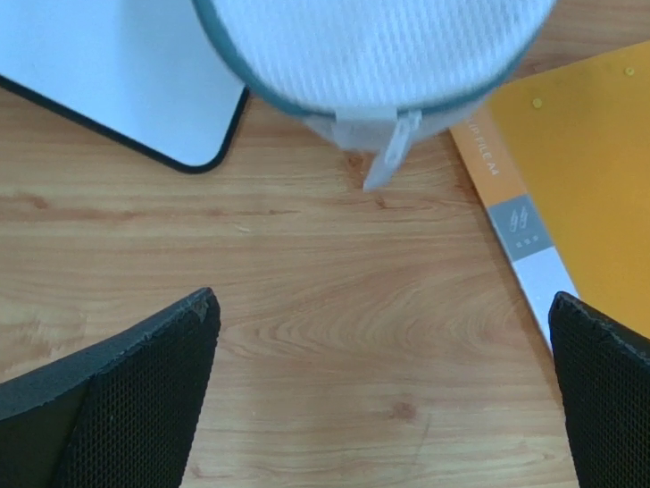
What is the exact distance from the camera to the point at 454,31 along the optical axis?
217 millimetres

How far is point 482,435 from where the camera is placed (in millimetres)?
375

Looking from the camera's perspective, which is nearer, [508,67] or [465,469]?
[508,67]

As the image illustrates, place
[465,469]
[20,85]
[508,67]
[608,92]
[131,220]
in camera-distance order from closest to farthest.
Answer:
1. [508,67]
2. [20,85]
3. [465,469]
4. [131,220]
5. [608,92]

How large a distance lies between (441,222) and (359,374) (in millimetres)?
121

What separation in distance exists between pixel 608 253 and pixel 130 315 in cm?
32.5

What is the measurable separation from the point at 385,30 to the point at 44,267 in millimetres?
273

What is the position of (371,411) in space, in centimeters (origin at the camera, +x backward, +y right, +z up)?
(-37.4, 3.1, -10.7)

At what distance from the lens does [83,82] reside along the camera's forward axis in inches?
13.48

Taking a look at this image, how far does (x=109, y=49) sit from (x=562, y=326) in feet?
1.023

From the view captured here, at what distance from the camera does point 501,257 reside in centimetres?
40.6

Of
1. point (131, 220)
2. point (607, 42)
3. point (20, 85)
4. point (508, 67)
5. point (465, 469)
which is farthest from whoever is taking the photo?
point (607, 42)

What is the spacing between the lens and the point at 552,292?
383 mm

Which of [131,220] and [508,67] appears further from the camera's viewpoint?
[131,220]

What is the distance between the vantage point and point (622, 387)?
98 millimetres

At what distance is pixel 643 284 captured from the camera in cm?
38.9

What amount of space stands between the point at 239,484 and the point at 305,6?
275mm

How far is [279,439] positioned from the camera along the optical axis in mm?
366

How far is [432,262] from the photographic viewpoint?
402 millimetres

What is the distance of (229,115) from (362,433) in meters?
0.227

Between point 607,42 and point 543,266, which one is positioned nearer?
point 543,266

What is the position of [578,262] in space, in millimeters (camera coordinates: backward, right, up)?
(-391, 178, -13)

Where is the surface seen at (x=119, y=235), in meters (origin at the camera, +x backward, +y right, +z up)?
(-0.391, -0.132, 0.006)
